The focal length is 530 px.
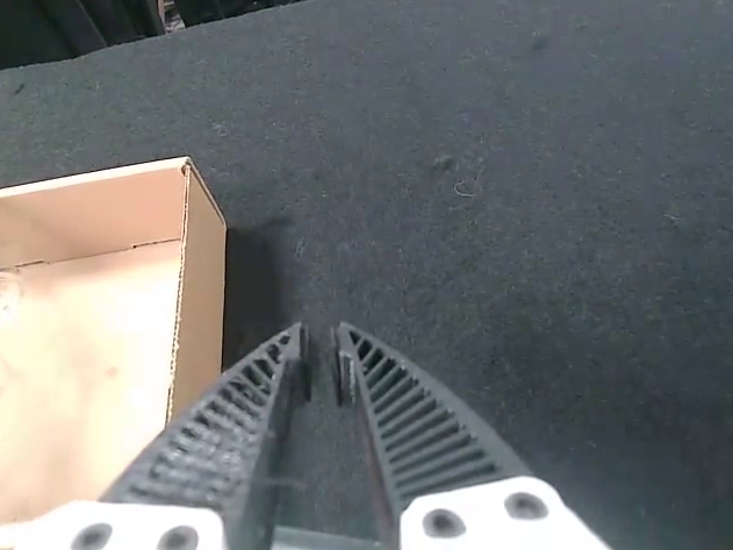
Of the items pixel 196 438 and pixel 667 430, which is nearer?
pixel 196 438

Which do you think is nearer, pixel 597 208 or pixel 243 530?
pixel 243 530

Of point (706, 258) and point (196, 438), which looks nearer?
point (196, 438)

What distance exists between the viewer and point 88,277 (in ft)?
0.84

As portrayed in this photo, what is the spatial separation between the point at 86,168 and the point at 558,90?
0.27 m

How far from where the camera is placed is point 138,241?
25.8 centimetres

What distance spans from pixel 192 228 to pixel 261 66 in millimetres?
166

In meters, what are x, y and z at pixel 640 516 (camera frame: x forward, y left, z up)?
(0.182, -0.093, -0.082)

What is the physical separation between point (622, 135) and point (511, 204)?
0.07 metres

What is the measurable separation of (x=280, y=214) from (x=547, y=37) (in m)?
0.18

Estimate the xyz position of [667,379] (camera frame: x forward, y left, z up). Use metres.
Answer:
(0.203, -0.114, -0.040)

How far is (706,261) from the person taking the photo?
0.739 ft

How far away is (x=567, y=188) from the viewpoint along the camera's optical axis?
25.2 cm

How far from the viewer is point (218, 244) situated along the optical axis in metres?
0.25

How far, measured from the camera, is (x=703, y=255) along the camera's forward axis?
0.743 ft

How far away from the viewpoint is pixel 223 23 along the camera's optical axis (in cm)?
35.2

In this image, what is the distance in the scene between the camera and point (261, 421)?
0.10 meters
